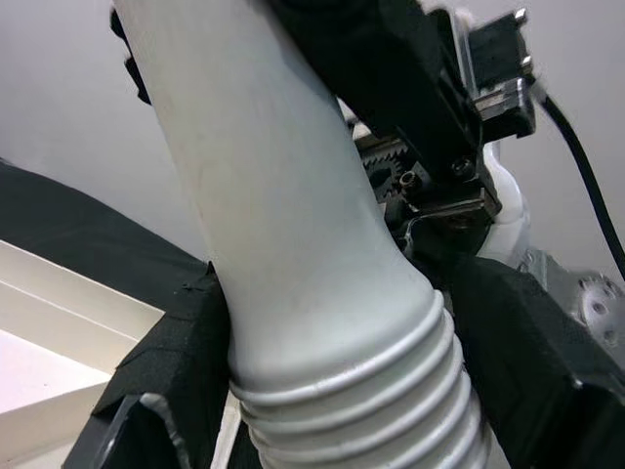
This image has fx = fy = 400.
the leg located at (312, 283) camera depth ... 76 mm
the spot at pixel (246, 404) camera distance ... 77 mm
the spot at pixel (26, 103) farther than the spot at pixel (570, 332) by ... 498 mm
